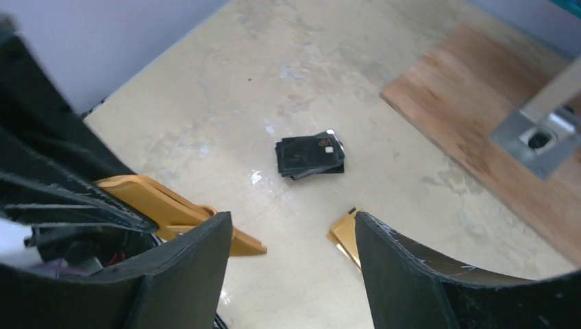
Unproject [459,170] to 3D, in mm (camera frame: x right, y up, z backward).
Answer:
(257, -3, -464)

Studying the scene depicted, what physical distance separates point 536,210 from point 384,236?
448 mm

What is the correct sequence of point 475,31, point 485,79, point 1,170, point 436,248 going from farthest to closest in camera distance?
point 475,31 > point 485,79 > point 436,248 > point 1,170

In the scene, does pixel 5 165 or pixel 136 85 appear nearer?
pixel 5 165

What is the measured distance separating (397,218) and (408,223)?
0.016m

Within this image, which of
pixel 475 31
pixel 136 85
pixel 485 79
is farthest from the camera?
pixel 136 85

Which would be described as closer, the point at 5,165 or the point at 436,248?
the point at 5,165

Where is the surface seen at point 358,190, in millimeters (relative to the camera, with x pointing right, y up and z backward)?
(99, -35, -472)

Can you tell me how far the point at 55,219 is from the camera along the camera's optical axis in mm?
182

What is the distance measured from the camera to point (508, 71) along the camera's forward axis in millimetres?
497

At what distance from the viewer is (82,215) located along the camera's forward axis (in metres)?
0.187

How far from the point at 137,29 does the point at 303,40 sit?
12.85 inches

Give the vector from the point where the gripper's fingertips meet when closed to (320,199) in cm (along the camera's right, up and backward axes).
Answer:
(4.2, -2.2, -32.5)

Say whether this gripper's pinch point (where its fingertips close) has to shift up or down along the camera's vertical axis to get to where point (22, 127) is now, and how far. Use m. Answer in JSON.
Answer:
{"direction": "up", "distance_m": 0.046}

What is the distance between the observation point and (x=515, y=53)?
508mm

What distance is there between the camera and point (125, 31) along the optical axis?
1.843 feet

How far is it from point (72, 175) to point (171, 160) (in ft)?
1.253

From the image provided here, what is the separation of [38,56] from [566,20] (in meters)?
0.877

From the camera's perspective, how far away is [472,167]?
0.453 meters

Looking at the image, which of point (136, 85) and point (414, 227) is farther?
point (136, 85)

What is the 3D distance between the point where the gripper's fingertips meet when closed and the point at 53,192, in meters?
0.123

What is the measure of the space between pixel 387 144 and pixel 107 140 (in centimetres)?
50.8

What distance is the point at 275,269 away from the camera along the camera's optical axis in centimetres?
44.7

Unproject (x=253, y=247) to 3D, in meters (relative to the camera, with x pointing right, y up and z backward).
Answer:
(-0.028, -0.052, -0.196)

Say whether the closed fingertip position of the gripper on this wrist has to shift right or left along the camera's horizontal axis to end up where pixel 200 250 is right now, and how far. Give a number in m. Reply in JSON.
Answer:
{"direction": "left", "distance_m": 0.030}

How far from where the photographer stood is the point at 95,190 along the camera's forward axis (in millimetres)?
163

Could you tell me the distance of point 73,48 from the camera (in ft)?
1.705
